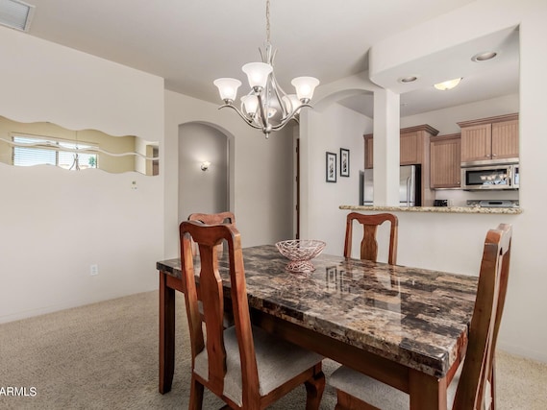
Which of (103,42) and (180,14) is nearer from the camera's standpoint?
(180,14)

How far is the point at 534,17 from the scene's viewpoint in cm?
205

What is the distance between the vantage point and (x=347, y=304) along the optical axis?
1078 millimetres

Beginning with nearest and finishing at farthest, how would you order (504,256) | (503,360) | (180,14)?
(504,256) → (503,360) → (180,14)

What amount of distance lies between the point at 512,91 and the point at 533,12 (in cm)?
280

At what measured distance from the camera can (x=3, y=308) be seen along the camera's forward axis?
8.86 ft

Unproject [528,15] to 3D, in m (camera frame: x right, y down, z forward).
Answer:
(1.77, -1.31, 2.07)

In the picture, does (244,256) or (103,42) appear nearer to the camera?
(244,256)

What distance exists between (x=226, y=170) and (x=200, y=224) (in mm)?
5073

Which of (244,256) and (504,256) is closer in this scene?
(504,256)

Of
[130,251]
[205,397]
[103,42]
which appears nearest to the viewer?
[205,397]

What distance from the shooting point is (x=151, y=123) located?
365 cm

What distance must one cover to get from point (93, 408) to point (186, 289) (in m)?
0.99

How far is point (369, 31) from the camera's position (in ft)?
8.75

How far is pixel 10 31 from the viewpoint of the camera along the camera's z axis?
8.85ft

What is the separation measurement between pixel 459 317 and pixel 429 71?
8.54ft

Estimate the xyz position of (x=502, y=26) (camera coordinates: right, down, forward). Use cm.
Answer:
(166, -130, 216)

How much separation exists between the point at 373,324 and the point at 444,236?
192 cm

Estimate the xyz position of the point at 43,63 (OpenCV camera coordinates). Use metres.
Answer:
(-2.18, -1.34, 2.88)

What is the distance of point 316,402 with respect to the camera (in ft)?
4.68

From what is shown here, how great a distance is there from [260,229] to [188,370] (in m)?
3.63

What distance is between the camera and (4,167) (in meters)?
2.69

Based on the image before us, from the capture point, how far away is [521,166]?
211 cm
